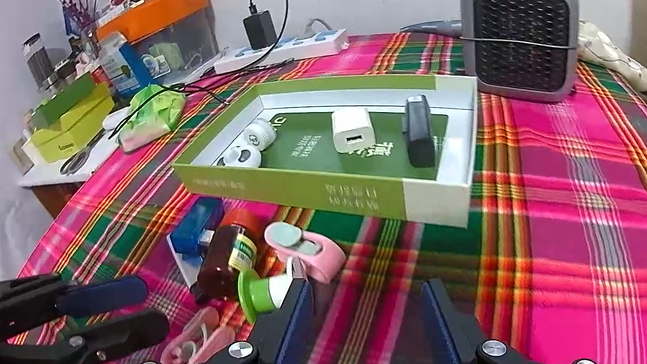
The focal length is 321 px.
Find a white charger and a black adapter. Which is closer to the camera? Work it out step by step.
White charger: pixel (352, 131), depth ≈ 25.0 cm
Black adapter: pixel (260, 31), depth ≈ 48.2 cm
Compare the depths: 25.0 < 48.2
Closer to the camera: white charger
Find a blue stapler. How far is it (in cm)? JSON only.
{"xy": [197, 225], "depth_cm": 20.1}
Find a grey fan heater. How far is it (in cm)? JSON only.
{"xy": [520, 34], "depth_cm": 23.7}
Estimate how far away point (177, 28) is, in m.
0.55
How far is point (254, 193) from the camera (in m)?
0.23
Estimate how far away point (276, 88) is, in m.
0.33
